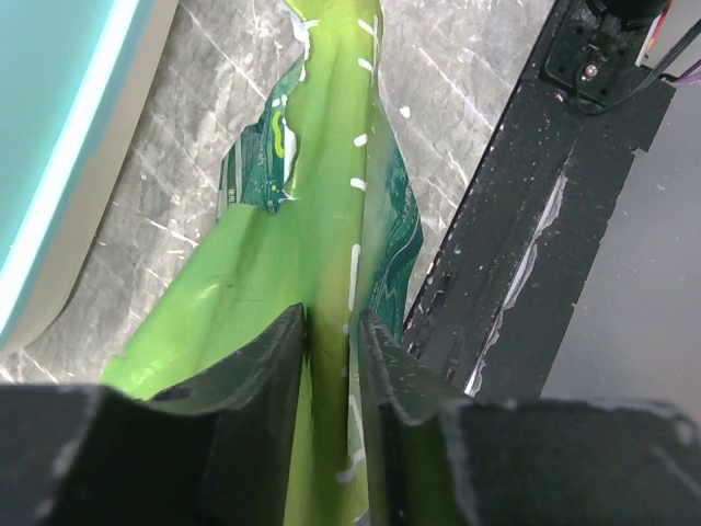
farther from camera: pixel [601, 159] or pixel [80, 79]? Pixel [601, 159].
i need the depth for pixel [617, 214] ~35.0 centimetres.
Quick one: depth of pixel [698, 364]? ~34.2 centimetres.
